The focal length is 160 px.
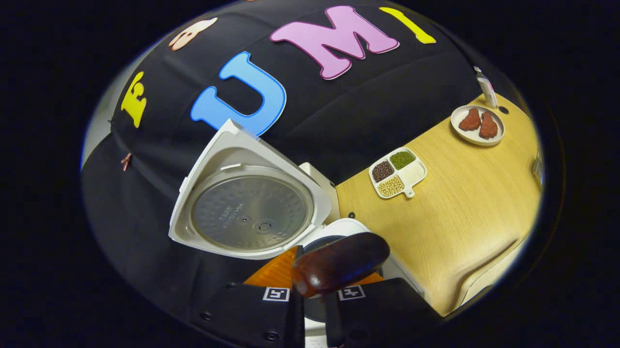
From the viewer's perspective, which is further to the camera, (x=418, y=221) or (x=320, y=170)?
(x=320, y=170)

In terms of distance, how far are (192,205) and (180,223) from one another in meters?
0.049

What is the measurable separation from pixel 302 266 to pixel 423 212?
0.362m

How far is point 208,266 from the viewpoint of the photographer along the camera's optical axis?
63.3 centimetres

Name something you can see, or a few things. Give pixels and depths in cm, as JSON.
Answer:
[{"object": "lid", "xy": [250, 210], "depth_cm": 20.8}]

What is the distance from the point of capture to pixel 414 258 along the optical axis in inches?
9.58

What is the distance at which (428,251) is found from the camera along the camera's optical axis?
229mm

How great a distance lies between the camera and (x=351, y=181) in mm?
554

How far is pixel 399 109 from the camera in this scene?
1.517 feet

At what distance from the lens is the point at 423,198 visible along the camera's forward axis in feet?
1.051

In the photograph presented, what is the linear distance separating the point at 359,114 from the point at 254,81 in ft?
1.248

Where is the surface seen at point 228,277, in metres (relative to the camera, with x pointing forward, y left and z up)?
(0.686, 0.512, -0.704)

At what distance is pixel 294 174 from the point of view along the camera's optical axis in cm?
19.2

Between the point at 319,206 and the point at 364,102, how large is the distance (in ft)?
1.432

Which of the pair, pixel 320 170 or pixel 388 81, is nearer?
pixel 388 81

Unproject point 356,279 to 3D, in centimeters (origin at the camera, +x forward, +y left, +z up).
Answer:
(5.8, -2.2, -5.5)

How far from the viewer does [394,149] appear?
576 millimetres
